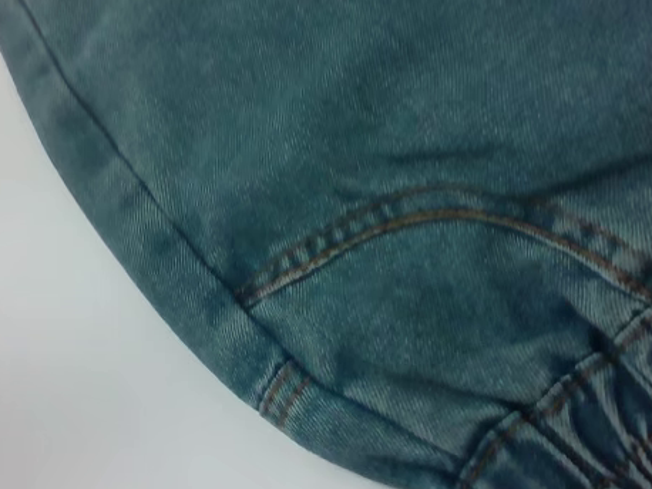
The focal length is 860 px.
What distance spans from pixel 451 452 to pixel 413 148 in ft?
0.278

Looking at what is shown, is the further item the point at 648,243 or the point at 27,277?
the point at 27,277

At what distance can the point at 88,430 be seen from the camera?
0.270m

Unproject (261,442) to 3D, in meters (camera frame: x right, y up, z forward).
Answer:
(-0.019, -0.057, 0.248)

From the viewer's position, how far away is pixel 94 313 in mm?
279

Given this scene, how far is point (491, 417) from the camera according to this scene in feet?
0.721

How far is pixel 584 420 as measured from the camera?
8.32 inches

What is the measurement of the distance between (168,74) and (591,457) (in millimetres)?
175

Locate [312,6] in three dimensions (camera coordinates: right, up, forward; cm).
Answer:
(-0.4, 7.4, 26.9)

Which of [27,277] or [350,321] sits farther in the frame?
[27,277]

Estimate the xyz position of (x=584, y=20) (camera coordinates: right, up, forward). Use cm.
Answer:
(6.9, 6.0, 23.4)

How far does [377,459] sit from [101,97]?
0.154 m

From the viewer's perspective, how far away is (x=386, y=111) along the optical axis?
252 millimetres

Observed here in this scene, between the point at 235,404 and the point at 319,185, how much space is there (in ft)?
0.228

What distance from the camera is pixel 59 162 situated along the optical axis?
29.5 centimetres

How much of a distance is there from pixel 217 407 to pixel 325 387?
3.8 cm

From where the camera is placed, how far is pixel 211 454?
25.3 cm

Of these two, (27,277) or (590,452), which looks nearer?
(590,452)

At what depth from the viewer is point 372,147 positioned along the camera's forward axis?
0.251 meters

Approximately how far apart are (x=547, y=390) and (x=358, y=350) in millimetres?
51

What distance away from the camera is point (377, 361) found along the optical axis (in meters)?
0.234
